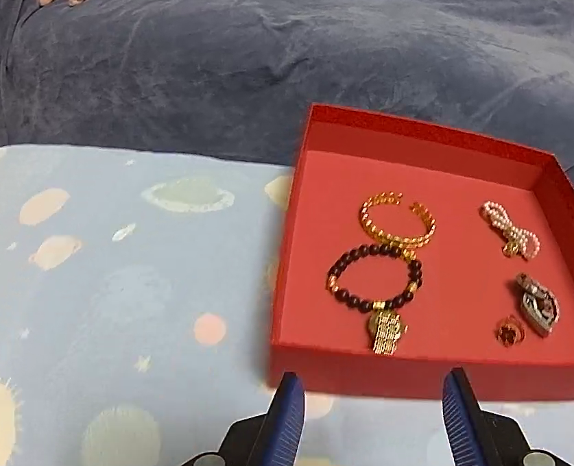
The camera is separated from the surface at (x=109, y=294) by 26.1 centimeters.
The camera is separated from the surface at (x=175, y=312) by 25.5 centimeters.
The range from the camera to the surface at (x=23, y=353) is 22.3 centimeters.
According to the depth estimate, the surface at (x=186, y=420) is 20.4 centimeters from the camera.
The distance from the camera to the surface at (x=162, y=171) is 35.6 centimeters.
